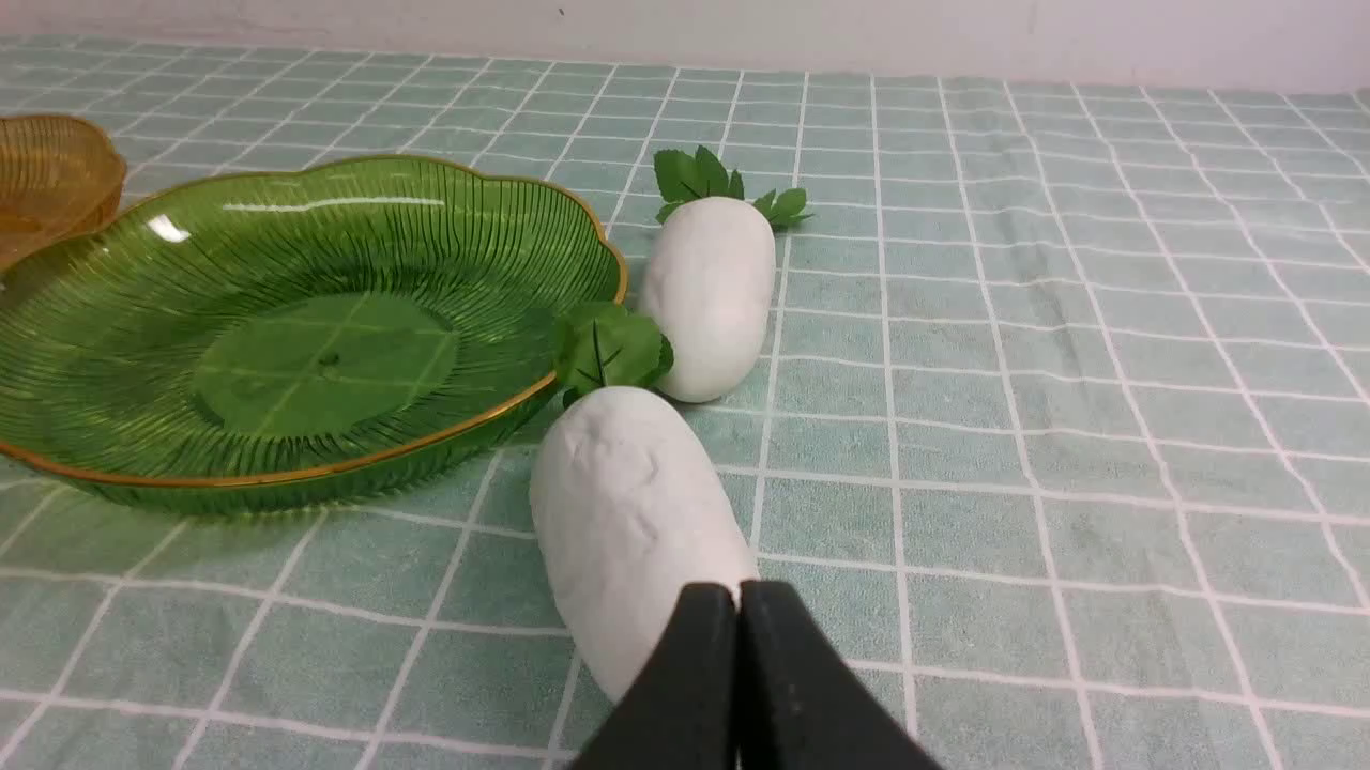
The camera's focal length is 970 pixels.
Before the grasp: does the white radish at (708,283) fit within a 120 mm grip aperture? Yes
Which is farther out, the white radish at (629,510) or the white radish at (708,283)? white radish at (708,283)
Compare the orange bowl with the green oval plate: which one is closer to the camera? green oval plate
